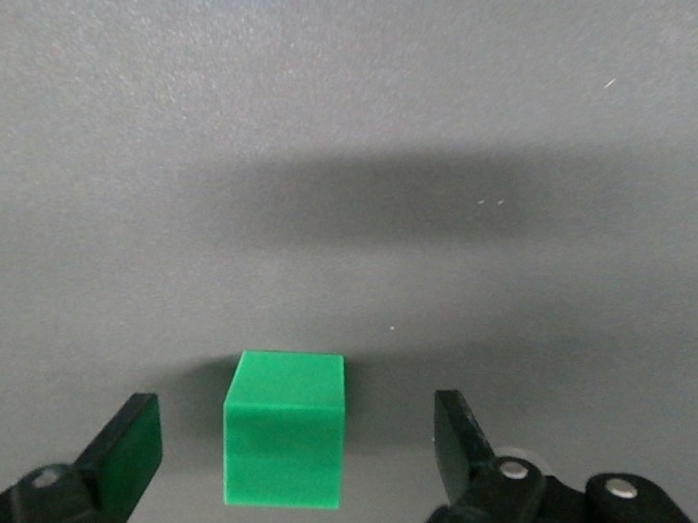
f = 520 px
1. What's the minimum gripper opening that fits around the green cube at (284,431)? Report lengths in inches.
Maybe 1.4 in.
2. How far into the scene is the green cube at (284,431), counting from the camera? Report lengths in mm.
It's about 153 mm away.
